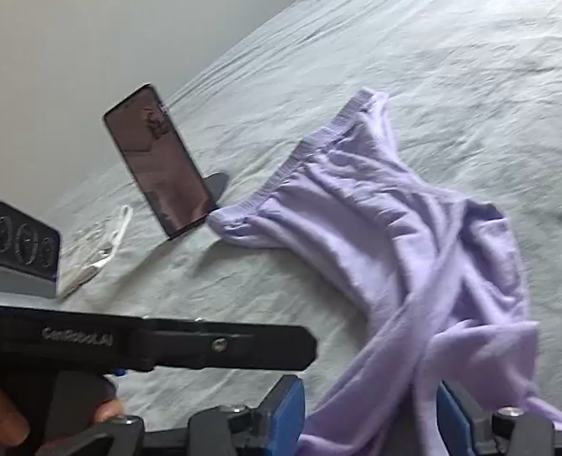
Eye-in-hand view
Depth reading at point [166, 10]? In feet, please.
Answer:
Somewhere near 5.7 ft.
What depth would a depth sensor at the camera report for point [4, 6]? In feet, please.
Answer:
Roughly 4.7 ft from the viewpoint.
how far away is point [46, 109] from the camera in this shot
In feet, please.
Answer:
5.2 ft or so.
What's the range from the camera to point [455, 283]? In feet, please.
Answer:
0.8 ft.
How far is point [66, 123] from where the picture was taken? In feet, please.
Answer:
5.3 ft.
